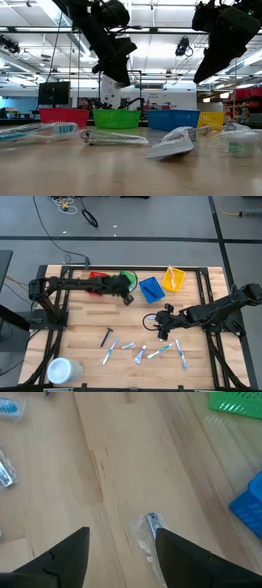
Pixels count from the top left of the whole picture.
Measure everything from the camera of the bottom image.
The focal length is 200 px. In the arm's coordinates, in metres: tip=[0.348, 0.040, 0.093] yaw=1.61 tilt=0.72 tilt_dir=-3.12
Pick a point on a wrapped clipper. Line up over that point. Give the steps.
Wrapped clipper: at (150, 525)
Going straight down, the gripper lands at: (116, 553)
Offset right in the image ≈ 0.037 m
Offset up in the image ≈ 0.030 m
Image right, in the arm's axes = (cos(yaw), sin(yaw)) = (cos(1.61), sin(1.61)) = (-0.039, 0.999)
Image up, in the arm's axes = (-sin(yaw), cos(yaw)) = (-0.999, -0.039)
Move = offset right × image right + offset up × image up = 0.037 × (-0.039, 0.999) + 0.030 × (-0.999, -0.039) = (-0.031, 0.036) m
New position = tip + move = (0.348, 0.040) + (-0.031, 0.036) = (0.317, 0.076) m
Distance to move = √((-0.031)² + 0.036²) = 0.048 m
Lined up before moving (within 0.02 m)? 0.048 ≥ 0.02, so no
